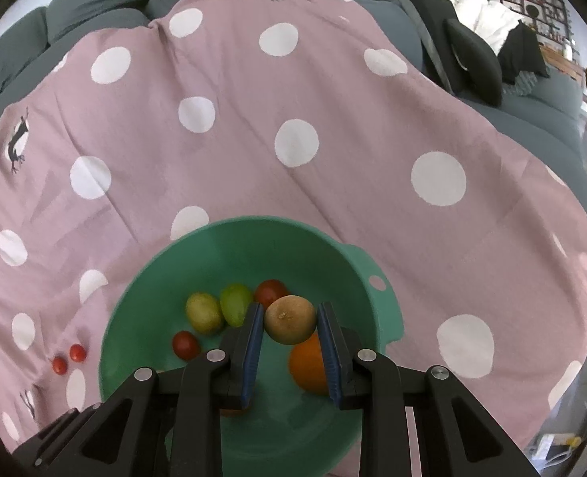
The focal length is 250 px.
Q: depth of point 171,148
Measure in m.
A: ~0.328 meters
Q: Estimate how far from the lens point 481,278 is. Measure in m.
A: ~0.191 meters
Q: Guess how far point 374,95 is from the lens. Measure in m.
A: ~0.272 meters
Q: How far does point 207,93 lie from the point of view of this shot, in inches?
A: ~13.0 inches
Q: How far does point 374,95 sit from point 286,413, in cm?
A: ~36.1 centimeters
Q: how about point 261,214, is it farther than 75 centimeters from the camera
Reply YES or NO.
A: NO
